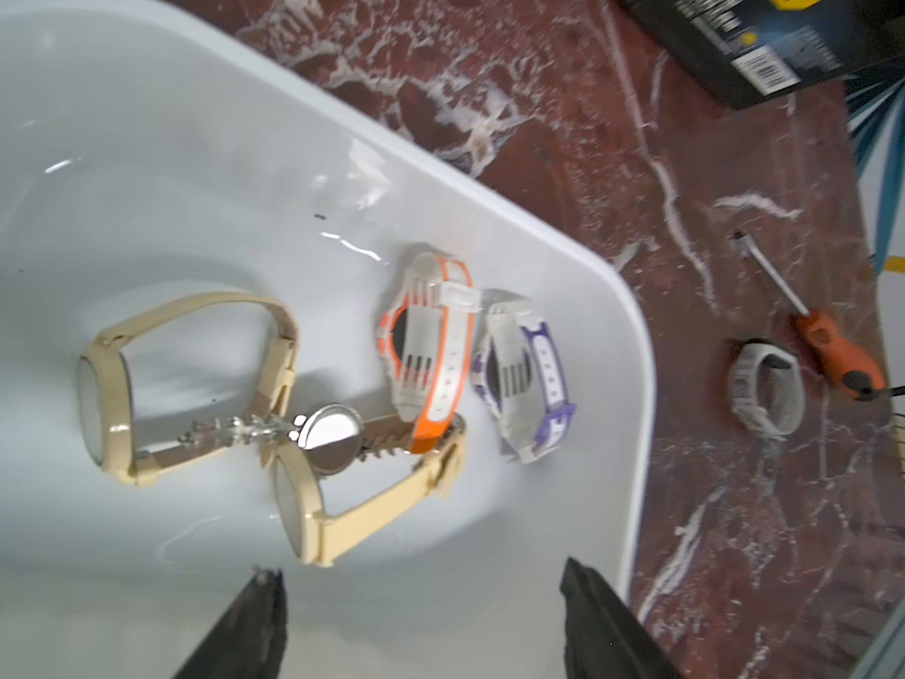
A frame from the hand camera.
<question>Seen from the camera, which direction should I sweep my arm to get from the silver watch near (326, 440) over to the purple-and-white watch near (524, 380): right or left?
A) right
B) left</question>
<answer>A</answer>
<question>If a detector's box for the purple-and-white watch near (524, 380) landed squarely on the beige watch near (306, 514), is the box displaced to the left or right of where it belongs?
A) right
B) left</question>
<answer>B</answer>
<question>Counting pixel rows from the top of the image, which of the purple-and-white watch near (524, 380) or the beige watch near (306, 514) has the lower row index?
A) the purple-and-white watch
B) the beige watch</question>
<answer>A</answer>
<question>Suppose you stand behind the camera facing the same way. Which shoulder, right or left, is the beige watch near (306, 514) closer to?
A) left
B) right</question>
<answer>A</answer>
